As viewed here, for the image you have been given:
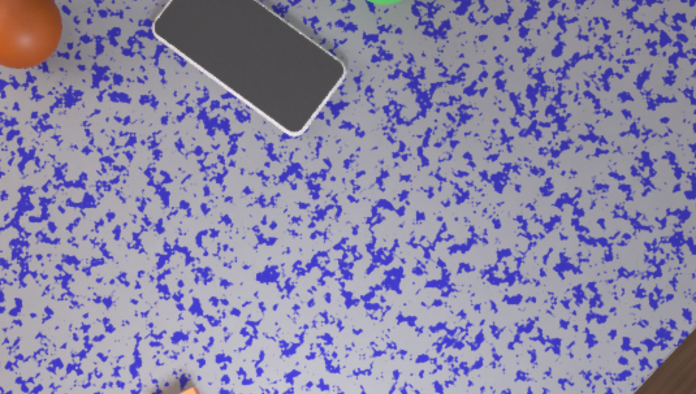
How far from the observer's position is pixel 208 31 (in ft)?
3.991

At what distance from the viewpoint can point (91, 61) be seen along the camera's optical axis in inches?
48.11

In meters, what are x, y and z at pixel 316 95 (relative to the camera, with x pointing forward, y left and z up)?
(1.208, 0.024, 0.079)

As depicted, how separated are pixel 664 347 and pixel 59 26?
526mm

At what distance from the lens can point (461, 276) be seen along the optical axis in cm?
119.4

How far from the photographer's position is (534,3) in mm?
1226

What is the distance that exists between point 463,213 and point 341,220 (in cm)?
9.5

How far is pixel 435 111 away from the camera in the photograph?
1.213 meters

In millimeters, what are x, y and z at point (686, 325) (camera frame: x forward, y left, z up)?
(1186, -260, -99)

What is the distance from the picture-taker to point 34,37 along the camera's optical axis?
1.167 m

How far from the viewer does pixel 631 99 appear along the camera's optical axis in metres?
1.213

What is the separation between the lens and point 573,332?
3.892ft

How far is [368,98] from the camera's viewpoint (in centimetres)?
121.5

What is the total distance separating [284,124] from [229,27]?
8.8 centimetres

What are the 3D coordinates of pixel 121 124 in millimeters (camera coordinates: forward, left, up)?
(1214, 178, 57)
